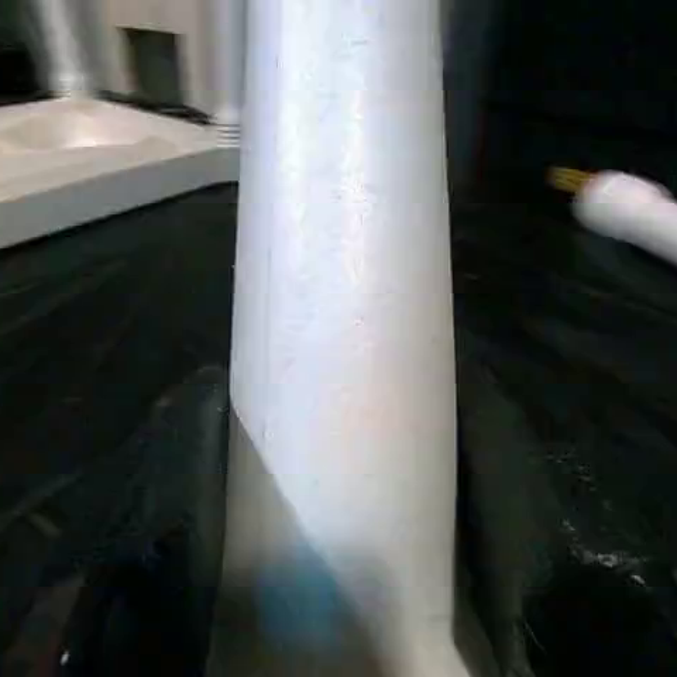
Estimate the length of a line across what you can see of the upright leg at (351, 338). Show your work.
Real span ≈ 3.7 cm
Edge pixels: (233, 338), (453, 338)
Span in the image = 453 − 233 = 220 px
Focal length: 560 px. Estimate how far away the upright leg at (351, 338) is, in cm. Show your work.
Distance = focal length × real span ÷ span in the image = 560 × 3.7 ÷ 220 = 9.4 cm
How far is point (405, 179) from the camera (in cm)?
9.4
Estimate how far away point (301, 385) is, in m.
0.09
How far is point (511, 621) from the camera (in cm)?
7.1
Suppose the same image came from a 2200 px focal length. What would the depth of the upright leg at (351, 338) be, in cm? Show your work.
Distance = focal length × real span ÷ span in the image = 2200 × 3.7 ÷ 220 = 37.0 cm
